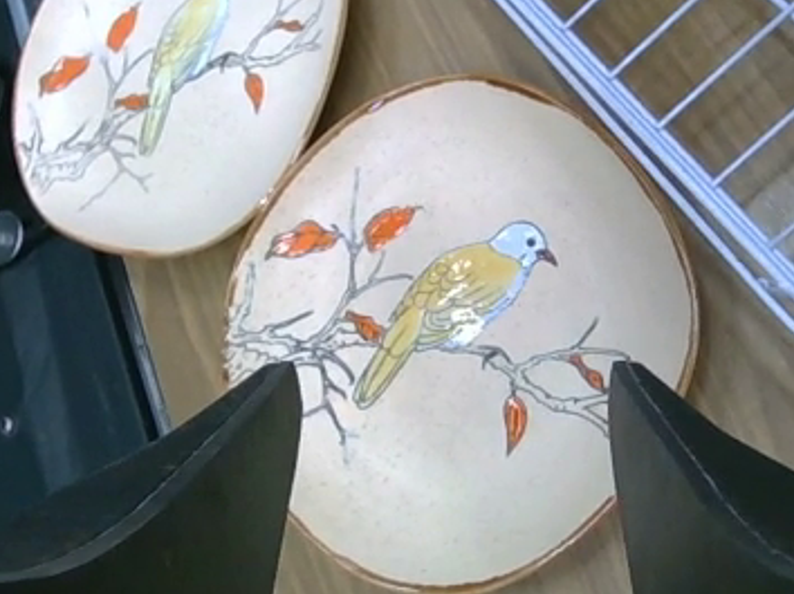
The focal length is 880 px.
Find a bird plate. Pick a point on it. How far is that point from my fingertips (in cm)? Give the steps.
Where the fingertips would meet: at (450, 383), depth: about 14.9 cm
Bird plate: at (458, 317), depth: about 35.5 cm
Forward = object depth - fingertip depth = 35.5 - 14.9 = 20.6 cm
Right of the fingertips: about -0.5 cm
Down from the fingertips: about 0.0 cm
Straight-line distance = sqrt(forward^2 + right^2 + down^2) = sqrt(20.6^2 + (-0.5)^2 + 0.0^2) = 20.6 cm
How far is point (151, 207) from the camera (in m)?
0.426
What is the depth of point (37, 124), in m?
0.461
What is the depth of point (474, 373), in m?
0.348
